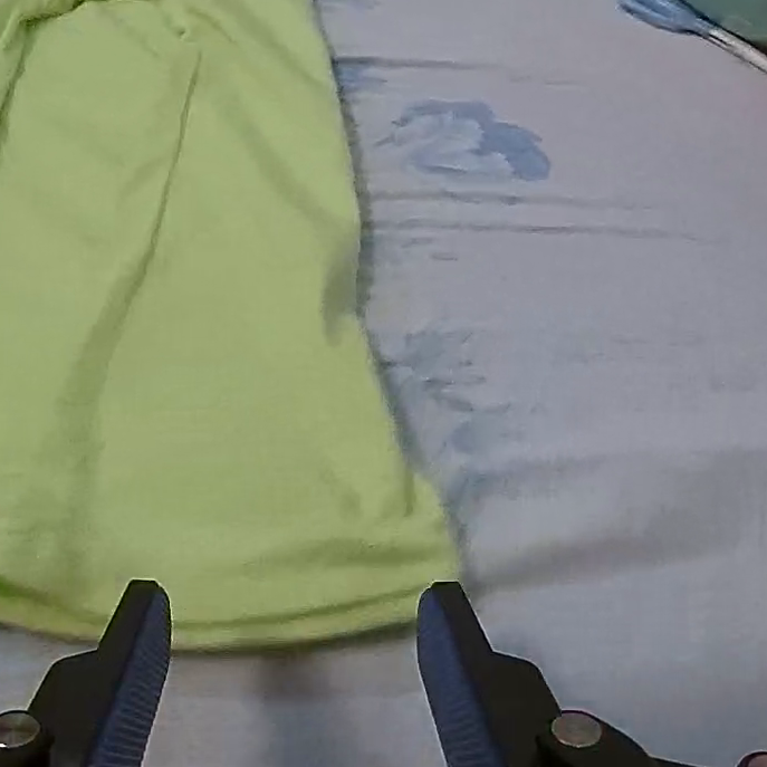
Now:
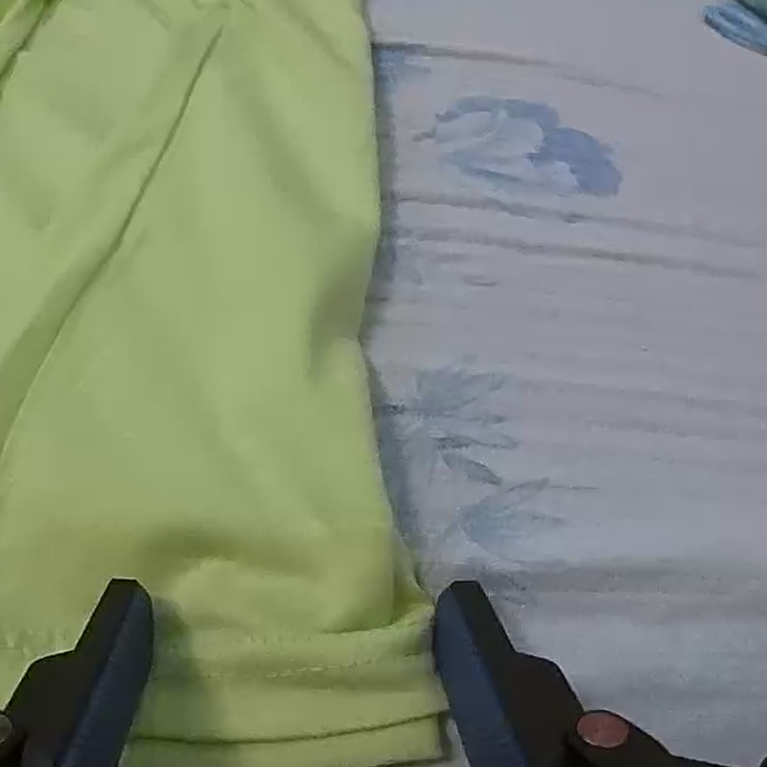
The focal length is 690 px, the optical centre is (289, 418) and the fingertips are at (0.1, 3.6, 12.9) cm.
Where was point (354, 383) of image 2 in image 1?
[359, 346]
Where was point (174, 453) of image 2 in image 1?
[230, 409]
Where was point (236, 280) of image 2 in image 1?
[254, 274]
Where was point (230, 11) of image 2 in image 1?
[202, 33]
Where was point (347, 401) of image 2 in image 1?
[357, 359]
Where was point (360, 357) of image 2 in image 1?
[360, 326]
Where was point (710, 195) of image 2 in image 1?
[626, 170]
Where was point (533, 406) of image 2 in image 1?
[495, 352]
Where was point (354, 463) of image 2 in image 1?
[368, 405]
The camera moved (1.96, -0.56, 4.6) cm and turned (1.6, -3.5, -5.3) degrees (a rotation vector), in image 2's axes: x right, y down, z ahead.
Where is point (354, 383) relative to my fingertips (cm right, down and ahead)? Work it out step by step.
Match in image 1: (359, 346)
Lens distortion: small
With the camera's turn undone = (359, 346) rotated by (-1.6, 3.5, 5.3) degrees = (407, 374)
Disparity in x = 407 - 354 = 53 px
Pixels from centre = 407 - 289 = 118 px
Depth = (focal length · move right - pixels from centre · move ahead) / disparity = (690 · 1.96 - 118 · 4.6) / 53 = (1352.4 - 542.8) / 53 = 809.6 / 53 = 15.3 cm
Right of the camera = (x - centre x) · depth / focal length = (354 - 289) · 15.3 / 690 = 1.4 cm
Down from the camera = (y - centre y) · depth / focal length = (383 - 418) · 15.3 / 690 = -0.8 cm
Offset = (right, down, depth) - fingertips = (1.4, -0.8, 15.3) - (0.1, 3.6, 12.9) = (1.3, -4.4, 2.4) cm
Between the fingers? no
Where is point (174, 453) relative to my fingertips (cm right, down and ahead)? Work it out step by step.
Match in image 1: (230, 409)
Lens distortion: small
With the camera's turn undone = (230, 409) rotated by (-1.6, 3.5, 5.3) degrees = (272, 425)
Disparity in x = 272 - 174 = 98 px
Pixels from centre = 272 - 289 = -17 px
Depth = (focal length · move right - pixels from centre · move ahead) / disparity = (690 · 1.96 - (-17) · 4.6) / 98 = (1352.4 - (-78.2)) / 98 = 1430.6 / 98 = 14.6 cm
Right of the camera = (x - centre x) · depth / focal length = (174 - 289) · 14.6 / 690 = -2.4 cm
Down from the camera = (y - centre y) · depth / focal length = (453 - 418) · 14.6 / 690 = 0.7 cm
Offset = (right, down, depth) - fingertips = (-2.4, 0.7, 14.6) - (0.1, 3.6, 12.9) = (-2.5, -2.9, 1.7) cm
Between the fingers? no
